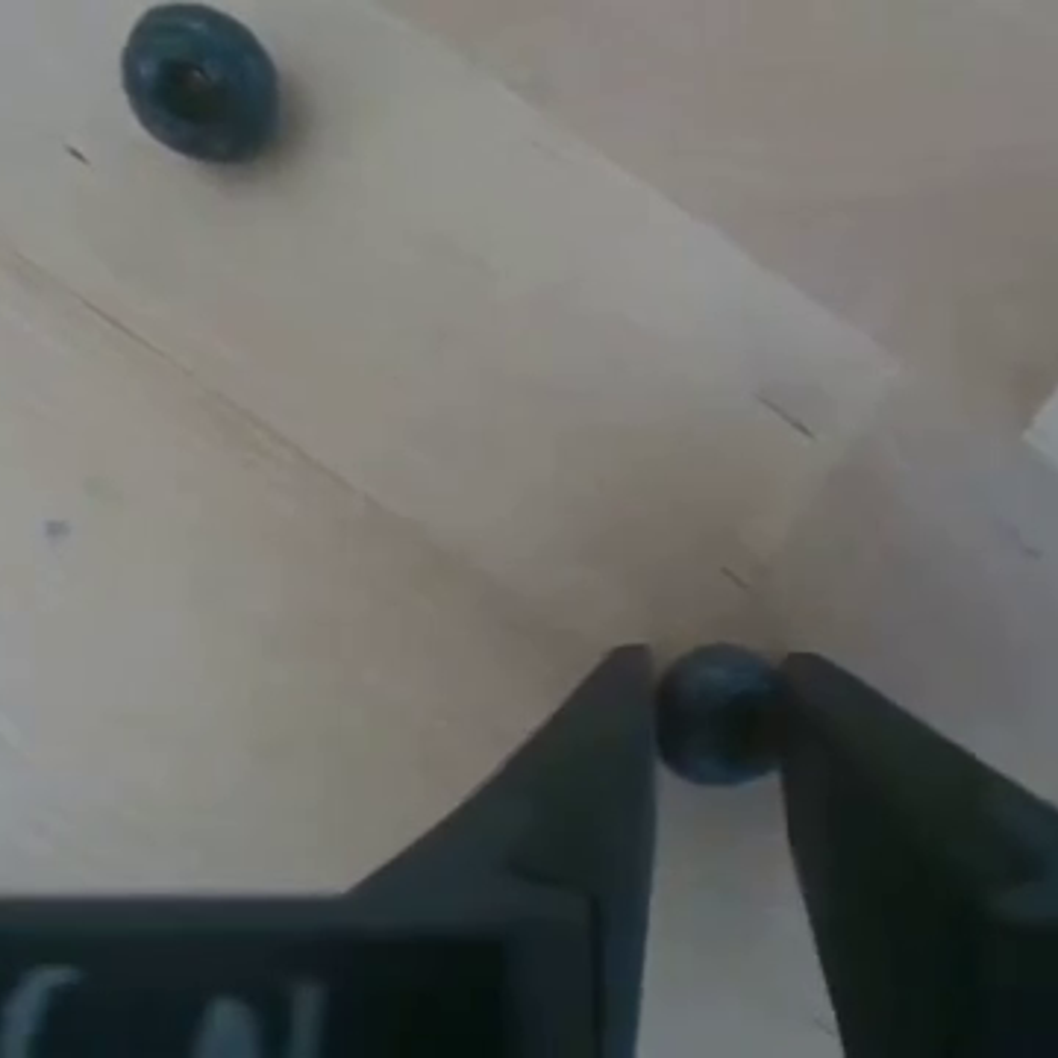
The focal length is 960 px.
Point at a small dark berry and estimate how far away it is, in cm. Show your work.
Position in the image: (724, 715)
Edge pixels: (718, 645), (718, 786)
Apparent size = 786 - 645 = 141 px
Real size ~ 1.5 cm
Distance = focal length * real size / apparent size = 960 * 1.5 / 141 = 10.2 cm
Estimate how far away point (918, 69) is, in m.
0.100
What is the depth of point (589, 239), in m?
0.104
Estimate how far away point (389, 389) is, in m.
0.107
